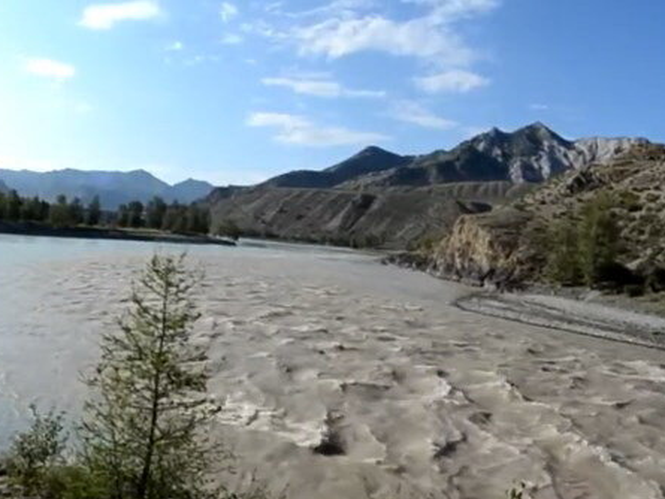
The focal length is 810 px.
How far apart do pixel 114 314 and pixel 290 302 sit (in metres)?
9.84

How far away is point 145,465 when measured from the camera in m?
8.78

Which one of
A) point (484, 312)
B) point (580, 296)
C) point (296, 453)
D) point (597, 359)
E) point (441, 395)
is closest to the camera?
point (296, 453)

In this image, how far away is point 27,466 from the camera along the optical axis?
11136mm

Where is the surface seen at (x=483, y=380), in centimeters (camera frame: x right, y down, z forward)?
(398, 347, 2164)

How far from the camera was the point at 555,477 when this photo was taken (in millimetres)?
13931

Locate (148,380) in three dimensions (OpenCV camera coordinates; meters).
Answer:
(-2.06, 1.46, 8.96)

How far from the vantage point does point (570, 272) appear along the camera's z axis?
174ft

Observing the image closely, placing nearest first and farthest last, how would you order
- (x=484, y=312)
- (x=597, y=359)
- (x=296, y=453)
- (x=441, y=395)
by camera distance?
(x=296, y=453) → (x=441, y=395) → (x=597, y=359) → (x=484, y=312)

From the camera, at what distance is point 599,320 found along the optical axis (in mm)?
37387

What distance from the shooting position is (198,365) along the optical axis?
20.8 metres

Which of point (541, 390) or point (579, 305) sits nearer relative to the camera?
point (541, 390)

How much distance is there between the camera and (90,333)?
2738 cm

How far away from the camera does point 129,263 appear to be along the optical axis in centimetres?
6111

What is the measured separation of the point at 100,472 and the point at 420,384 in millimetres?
12823

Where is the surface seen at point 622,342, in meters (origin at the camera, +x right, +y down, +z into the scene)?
(10.88, 3.53, 31.12)

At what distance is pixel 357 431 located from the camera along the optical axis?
641 inches

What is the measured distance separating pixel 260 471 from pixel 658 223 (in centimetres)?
4809

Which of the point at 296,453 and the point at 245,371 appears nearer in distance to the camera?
the point at 296,453

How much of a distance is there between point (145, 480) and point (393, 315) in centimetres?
2791

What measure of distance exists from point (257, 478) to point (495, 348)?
1598 cm

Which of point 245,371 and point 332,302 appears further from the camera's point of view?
point 332,302

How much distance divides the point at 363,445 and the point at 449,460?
166 cm
